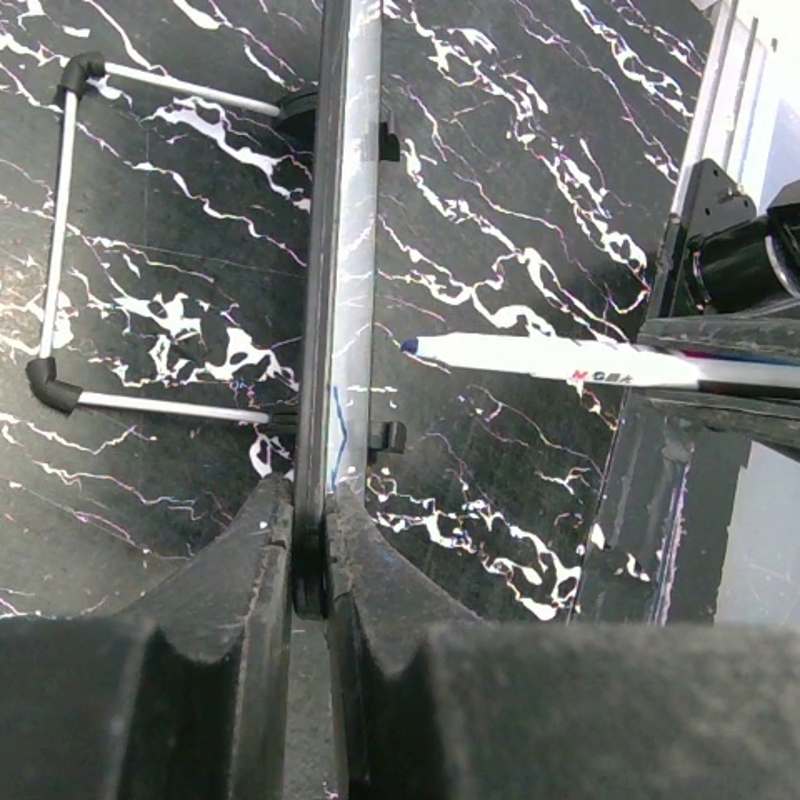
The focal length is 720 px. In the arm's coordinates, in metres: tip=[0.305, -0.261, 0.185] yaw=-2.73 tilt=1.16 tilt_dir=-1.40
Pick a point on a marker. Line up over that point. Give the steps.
Marker: pixel (559, 359)
Spot straight below the gripper: (106, 528)
Gap right in the image ≈ 0.058 m
Gap up in the image ≈ 0.033 m
Image right, in the arm's axes = (cos(yaw), sin(yaw)) = (cos(-2.73), sin(-2.73)) = (-0.916, -0.400)
Image up, in the arm's axes = (-sin(yaw), cos(yaw)) = (0.400, -0.916)
Move = gap right * image right + gap up * image up = 0.058 * (-0.916, -0.400) + 0.033 * (0.400, -0.916) = (-0.040, -0.053) m
New position = tip + move = (0.305, -0.261) + (-0.040, -0.053) = (0.265, -0.314) m
Length of the move = sqrt((-0.040)^2 + (-0.053)^2) = 0.066 m
Lined up before the move (within 0.02 m)? 0.066 >= 0.02, so no
